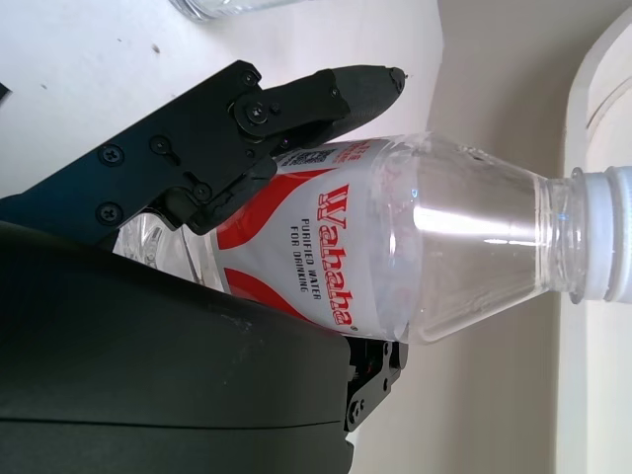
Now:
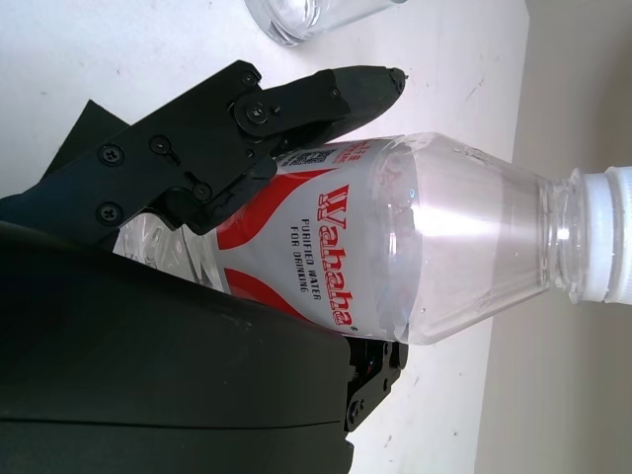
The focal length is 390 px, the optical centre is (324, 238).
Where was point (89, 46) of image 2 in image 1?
out of view
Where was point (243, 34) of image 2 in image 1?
out of view
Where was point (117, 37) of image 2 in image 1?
out of view
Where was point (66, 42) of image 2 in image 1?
out of view
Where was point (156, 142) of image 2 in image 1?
on the gripper
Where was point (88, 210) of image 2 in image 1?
on the gripper
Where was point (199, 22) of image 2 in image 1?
out of view
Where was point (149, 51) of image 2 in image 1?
out of view
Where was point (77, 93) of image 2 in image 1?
out of view
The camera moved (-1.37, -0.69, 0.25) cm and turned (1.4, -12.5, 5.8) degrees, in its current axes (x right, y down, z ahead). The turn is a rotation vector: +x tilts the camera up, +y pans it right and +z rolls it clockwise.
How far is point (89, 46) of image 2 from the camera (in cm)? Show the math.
In image 1: out of view, so can't triangulate
Depth ≈ 17.0 cm
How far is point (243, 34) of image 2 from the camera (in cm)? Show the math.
In image 1: out of view, so can't triangulate
Depth ≈ 23.3 cm
